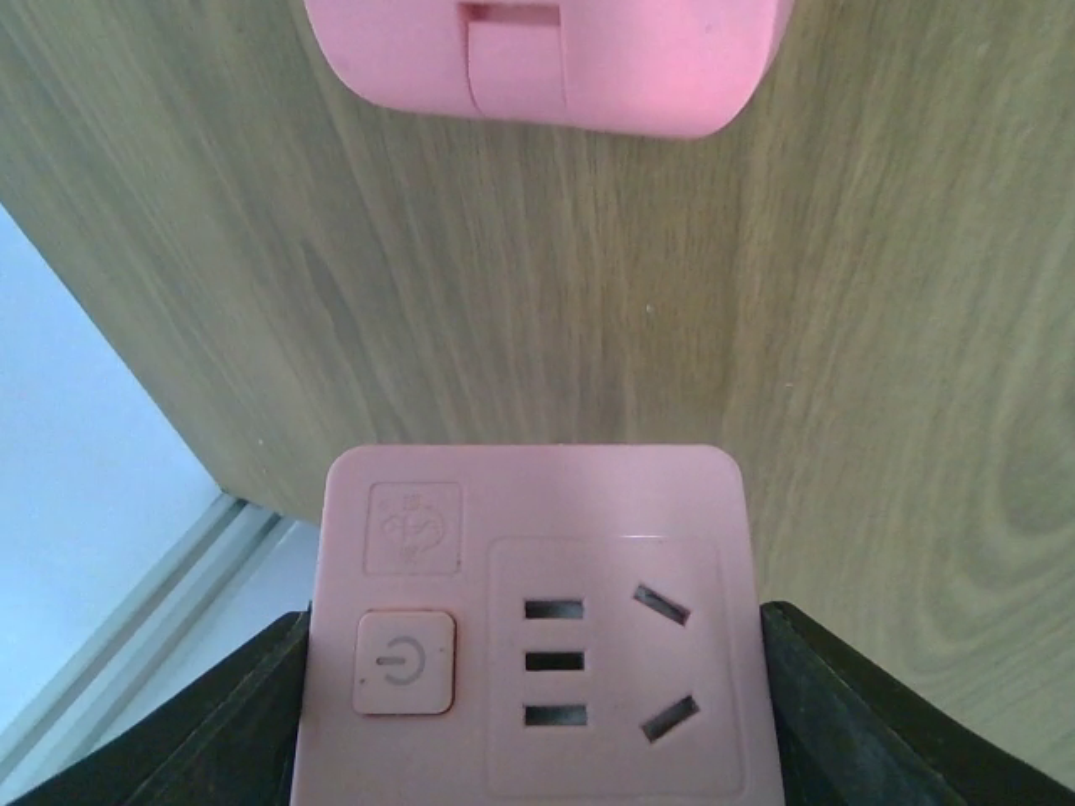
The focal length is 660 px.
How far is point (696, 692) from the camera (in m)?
0.082
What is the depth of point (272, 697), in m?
0.077
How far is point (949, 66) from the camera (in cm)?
7.9
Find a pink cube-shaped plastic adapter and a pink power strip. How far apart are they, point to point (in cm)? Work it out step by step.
Pink cube-shaped plastic adapter: at (662, 68), depth ≈ 7.7 cm
Pink power strip: at (534, 630), depth ≈ 8.5 cm
Gap in the image plane ≈ 7.0 cm
Depth gap = 8.5 - 7.7 = 0.8 cm
Total distance = √(gap in the image plane² + depth gap²) = √(7.0² + 0.8²) = 7.0 cm
